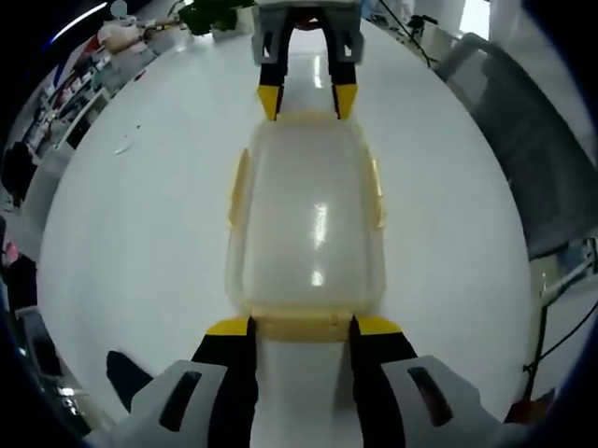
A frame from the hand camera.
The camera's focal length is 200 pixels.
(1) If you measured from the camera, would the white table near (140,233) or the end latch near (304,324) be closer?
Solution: the end latch
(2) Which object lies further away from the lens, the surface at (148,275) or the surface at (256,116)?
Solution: the surface at (256,116)
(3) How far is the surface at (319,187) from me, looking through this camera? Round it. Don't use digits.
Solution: six inches
